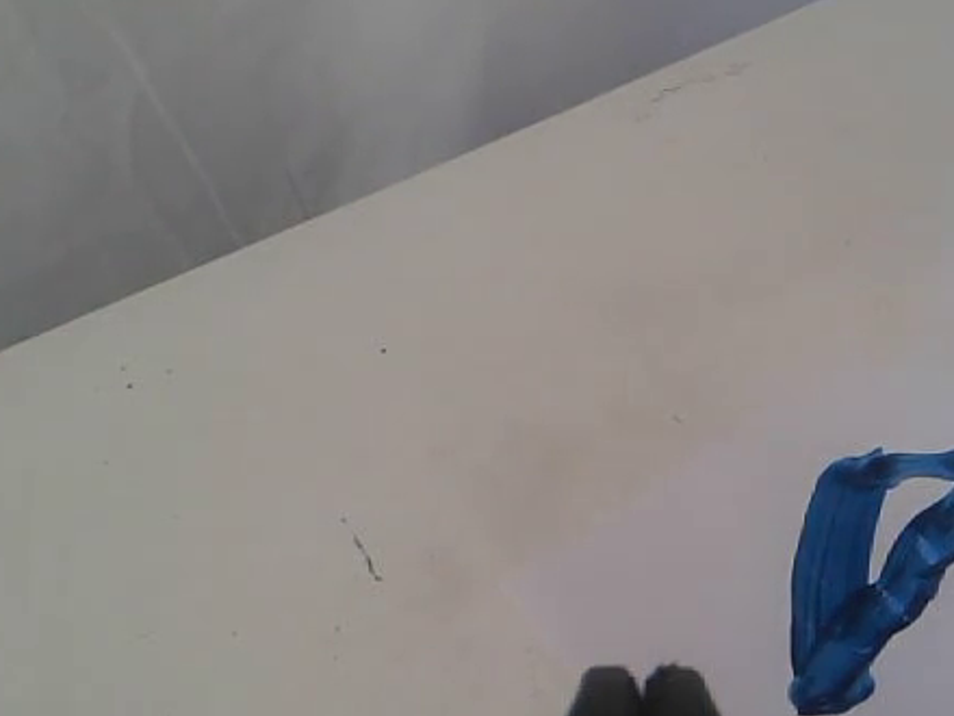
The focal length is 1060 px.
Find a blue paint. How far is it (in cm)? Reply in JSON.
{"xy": [848, 617], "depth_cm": 39.1}
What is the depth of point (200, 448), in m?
0.521
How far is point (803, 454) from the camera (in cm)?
45.3
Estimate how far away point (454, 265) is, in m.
0.598
